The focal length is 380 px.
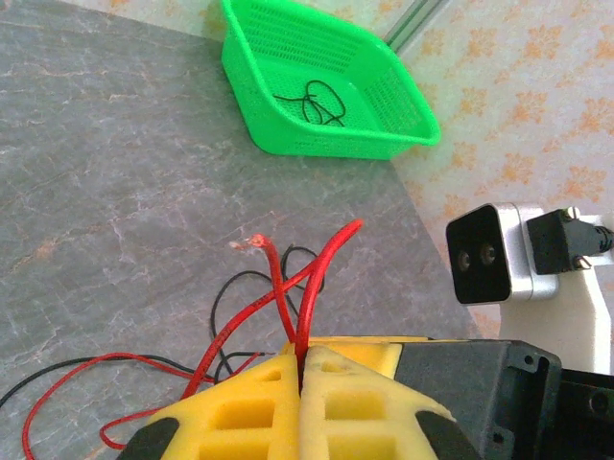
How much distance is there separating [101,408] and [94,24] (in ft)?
1.504

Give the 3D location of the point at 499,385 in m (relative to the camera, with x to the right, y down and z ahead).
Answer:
(0.058, 0.045, 0.110)

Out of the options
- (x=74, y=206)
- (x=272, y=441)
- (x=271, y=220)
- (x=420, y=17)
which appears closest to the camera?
(x=272, y=441)

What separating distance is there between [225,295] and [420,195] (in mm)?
487

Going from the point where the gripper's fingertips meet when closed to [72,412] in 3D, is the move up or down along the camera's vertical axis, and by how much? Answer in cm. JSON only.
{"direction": "down", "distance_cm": 10.2}

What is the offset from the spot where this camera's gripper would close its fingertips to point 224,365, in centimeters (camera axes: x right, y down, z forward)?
(-7.5, 9.4, 26.5)

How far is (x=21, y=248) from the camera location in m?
0.315

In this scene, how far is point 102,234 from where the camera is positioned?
35.6 cm

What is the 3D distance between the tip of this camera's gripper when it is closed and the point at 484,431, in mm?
56

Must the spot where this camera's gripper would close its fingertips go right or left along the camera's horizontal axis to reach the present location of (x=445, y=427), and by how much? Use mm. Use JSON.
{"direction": "right", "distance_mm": 21}

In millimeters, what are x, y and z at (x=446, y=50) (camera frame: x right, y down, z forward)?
(260, -326, 675)

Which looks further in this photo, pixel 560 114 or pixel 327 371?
pixel 560 114

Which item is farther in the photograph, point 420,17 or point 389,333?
point 420,17

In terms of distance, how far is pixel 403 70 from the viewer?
70.4 centimetres

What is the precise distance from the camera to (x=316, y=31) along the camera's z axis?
636mm

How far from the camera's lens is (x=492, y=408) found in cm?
10.7

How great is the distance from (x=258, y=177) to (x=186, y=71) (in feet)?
0.618

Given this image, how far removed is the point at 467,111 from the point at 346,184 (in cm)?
26.2

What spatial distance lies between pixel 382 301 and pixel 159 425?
1.574 ft

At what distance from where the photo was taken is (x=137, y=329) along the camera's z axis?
333 mm

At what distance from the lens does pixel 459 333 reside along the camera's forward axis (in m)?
0.573

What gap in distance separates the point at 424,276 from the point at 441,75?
1.231ft

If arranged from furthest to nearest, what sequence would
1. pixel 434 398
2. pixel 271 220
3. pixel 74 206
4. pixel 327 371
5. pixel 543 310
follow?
pixel 271 220
pixel 74 206
pixel 543 310
pixel 434 398
pixel 327 371

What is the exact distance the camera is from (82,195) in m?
0.365

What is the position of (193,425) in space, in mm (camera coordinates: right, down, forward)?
(-18, 31, 60)

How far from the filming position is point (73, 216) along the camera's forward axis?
0.350m

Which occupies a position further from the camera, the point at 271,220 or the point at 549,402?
the point at 271,220
